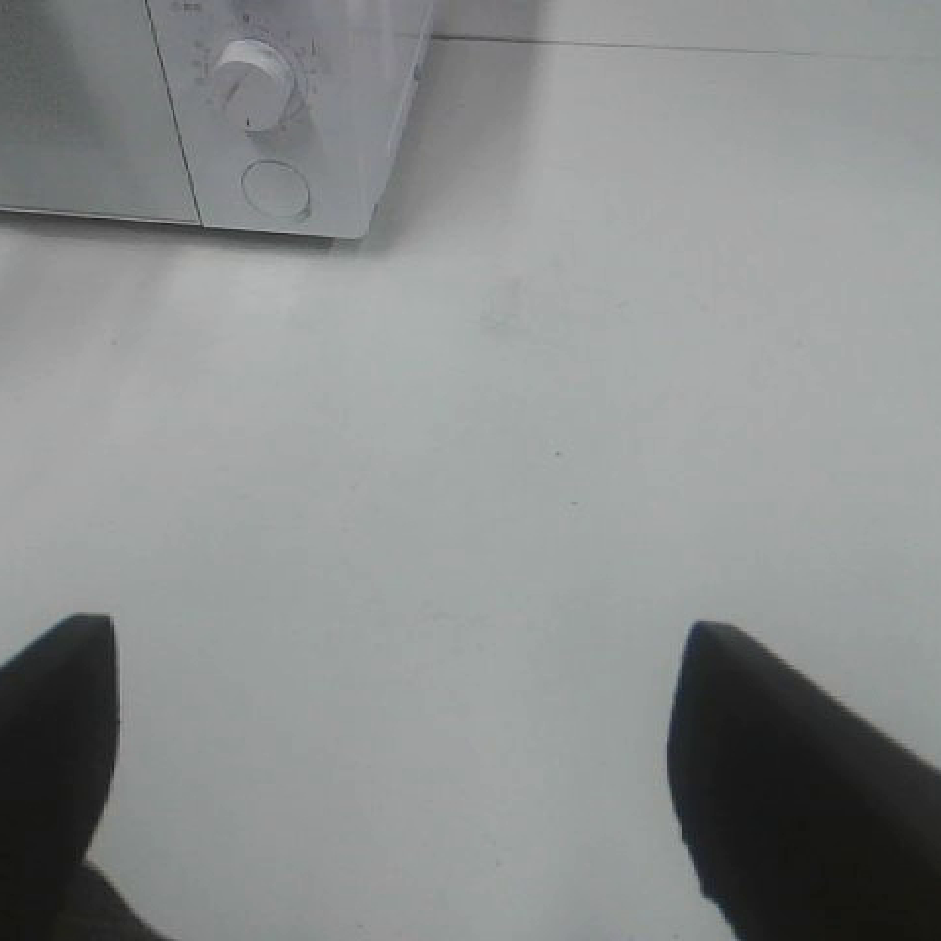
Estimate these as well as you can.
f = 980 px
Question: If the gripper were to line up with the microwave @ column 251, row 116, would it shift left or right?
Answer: left

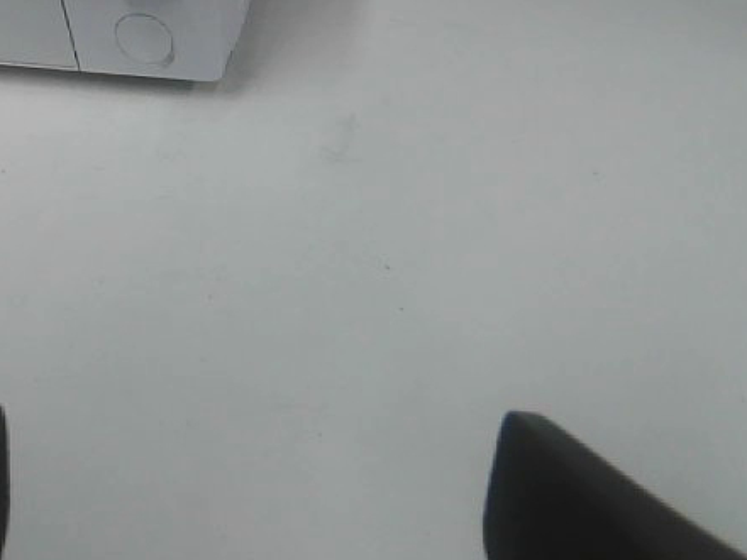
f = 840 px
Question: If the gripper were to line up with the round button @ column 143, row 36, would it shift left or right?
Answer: left

